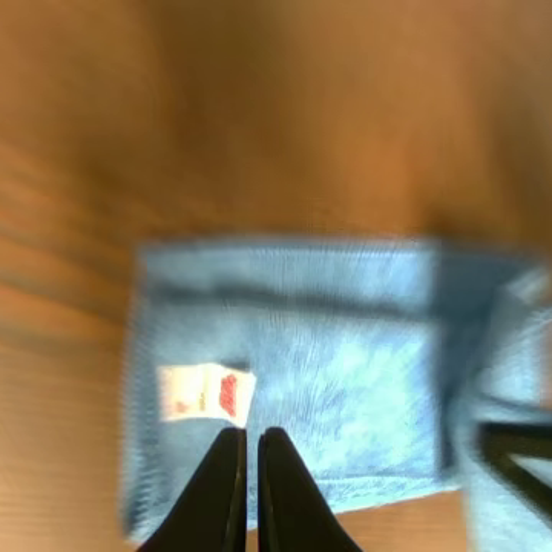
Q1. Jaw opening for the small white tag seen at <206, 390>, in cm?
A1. 1.9 cm.

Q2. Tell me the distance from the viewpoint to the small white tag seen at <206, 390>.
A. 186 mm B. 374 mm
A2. A

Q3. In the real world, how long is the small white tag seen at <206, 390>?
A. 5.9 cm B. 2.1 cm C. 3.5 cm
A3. C

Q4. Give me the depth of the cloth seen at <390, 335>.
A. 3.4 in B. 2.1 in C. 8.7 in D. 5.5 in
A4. C

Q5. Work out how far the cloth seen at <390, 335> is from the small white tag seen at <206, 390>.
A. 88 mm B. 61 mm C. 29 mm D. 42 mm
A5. A

